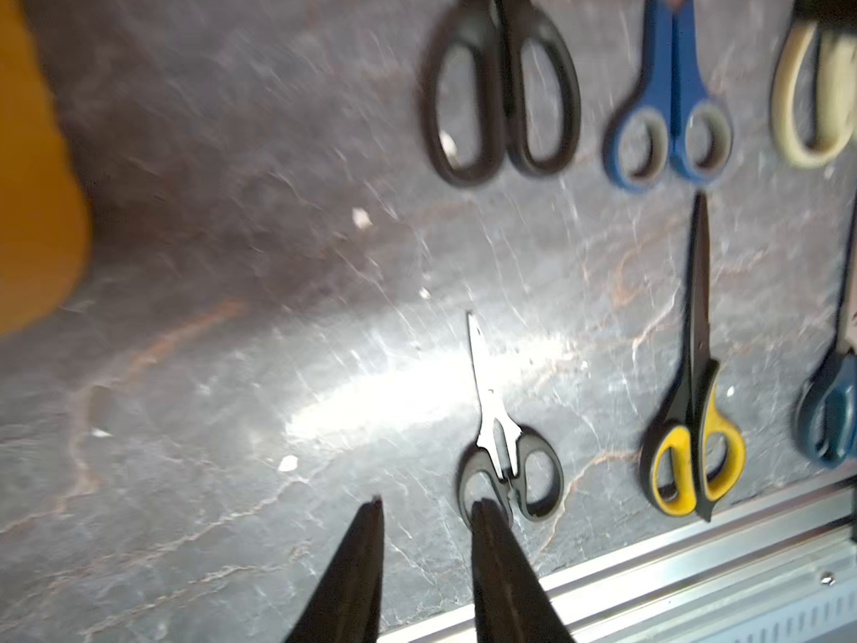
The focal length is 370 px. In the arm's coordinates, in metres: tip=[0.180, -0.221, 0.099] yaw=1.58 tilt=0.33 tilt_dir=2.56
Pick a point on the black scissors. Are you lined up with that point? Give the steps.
Black scissors: pixel (493, 43)
Where the gripper would land: (393, 377)
Error right in the image ≈ 0.043 m
Error up in the image ≈ 0.137 m
Image right, in the arm's axes = (cos(yaw), sin(yaw)) = (cos(1.58), sin(1.58)) = (-0.009, 1.000)
Image up, in the arm's axes = (-sin(yaw), cos(yaw)) = (-1.000, -0.009)
Move = error right × image right + error up × image up = 0.043 × (-0.009, 1.000) + 0.137 × (-1.000, -0.009) = (-0.137, 0.042) m
Target = tip + move = (0.180, -0.221) + (-0.137, 0.042) = (0.043, -0.179) m
Length of the move = √((-0.137)² + 0.042²) = 0.143 m
Lined up (within 0.02 m)? 0.143 ≥ 0.02, so no
